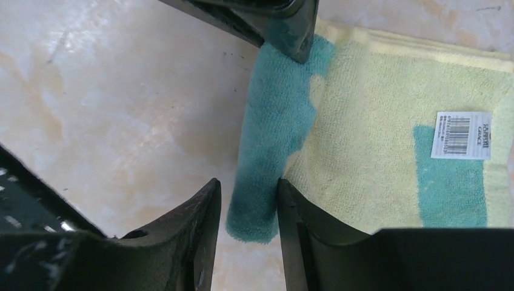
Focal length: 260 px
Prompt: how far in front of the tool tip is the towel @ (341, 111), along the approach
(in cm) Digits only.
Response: 4.2

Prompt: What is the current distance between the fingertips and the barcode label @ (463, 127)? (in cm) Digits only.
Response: 15.3

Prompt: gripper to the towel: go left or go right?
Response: right

